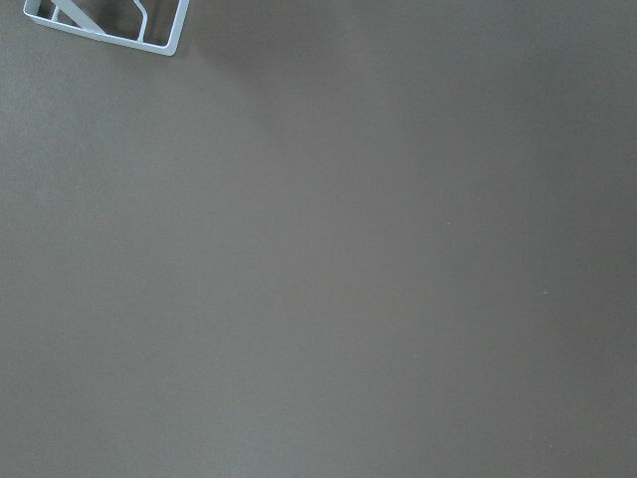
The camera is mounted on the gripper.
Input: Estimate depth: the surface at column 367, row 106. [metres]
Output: 0.379
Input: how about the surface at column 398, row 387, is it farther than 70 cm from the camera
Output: No.
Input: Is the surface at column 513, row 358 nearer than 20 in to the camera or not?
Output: Yes.
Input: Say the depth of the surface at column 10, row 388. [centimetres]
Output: 39.0
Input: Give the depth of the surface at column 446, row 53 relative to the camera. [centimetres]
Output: 37.7
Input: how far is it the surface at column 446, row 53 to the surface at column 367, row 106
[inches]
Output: 3.0
